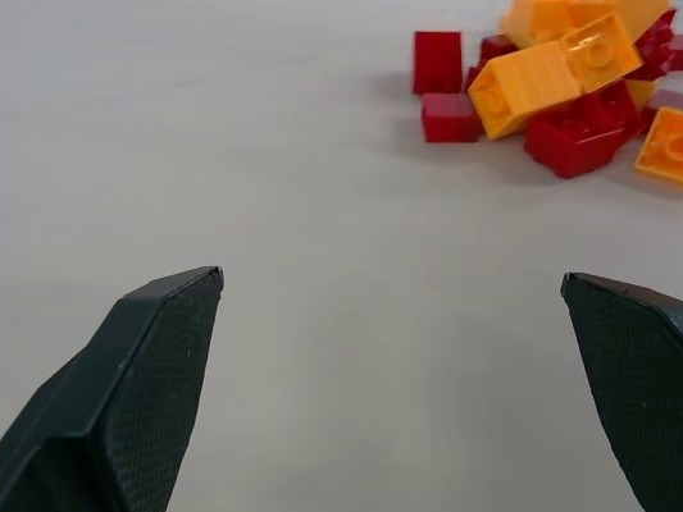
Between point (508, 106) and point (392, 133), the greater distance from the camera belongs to point (392, 133).
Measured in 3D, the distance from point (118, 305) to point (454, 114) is 21.1cm.
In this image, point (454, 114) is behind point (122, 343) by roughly 18.3cm.
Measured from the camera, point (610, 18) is 22.4cm away.
